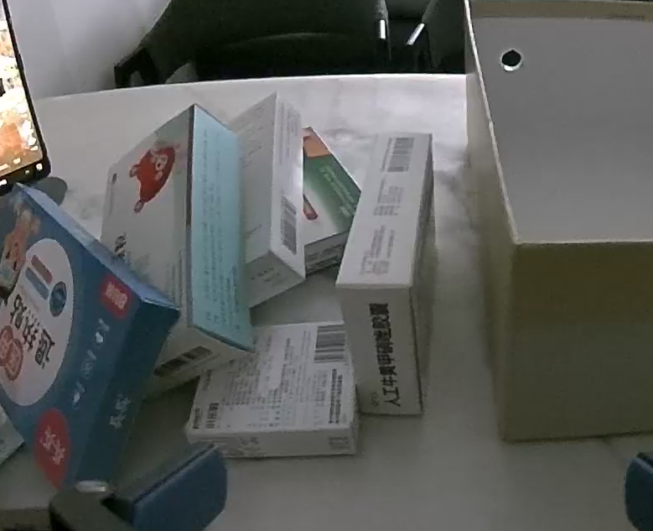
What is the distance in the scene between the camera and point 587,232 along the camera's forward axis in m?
0.365

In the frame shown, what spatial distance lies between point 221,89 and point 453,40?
1.806 ft

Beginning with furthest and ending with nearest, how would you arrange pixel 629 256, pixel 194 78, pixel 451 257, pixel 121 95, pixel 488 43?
pixel 194 78 → pixel 121 95 → pixel 488 43 → pixel 451 257 → pixel 629 256

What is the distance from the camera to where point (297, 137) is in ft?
1.270

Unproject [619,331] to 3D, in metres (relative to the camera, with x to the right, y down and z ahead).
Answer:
(0.107, 0.024, 0.211)

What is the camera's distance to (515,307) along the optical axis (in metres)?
0.211

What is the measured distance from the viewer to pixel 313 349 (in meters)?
0.300

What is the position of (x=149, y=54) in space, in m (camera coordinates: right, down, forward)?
(-0.354, -0.409, 1.141)

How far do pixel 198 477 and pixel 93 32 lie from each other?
1.088 metres

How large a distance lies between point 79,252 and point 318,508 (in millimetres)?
164

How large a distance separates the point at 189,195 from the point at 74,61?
33.23 inches

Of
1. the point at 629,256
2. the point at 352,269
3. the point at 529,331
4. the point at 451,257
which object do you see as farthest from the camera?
the point at 451,257

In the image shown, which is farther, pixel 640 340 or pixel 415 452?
pixel 415 452

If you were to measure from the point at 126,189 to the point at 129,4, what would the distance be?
0.948 metres

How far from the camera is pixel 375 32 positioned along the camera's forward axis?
3.340 feet

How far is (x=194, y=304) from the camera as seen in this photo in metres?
0.268

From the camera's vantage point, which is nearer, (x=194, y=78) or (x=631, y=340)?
(x=631, y=340)

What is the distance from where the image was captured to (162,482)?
0.111 m

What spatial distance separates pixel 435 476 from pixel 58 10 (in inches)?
38.82

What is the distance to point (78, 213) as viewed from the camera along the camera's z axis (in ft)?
1.584

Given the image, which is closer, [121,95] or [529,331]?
[529,331]

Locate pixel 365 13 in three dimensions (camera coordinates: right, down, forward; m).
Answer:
(0.060, -0.474, 1.106)

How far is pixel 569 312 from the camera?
0.208 m
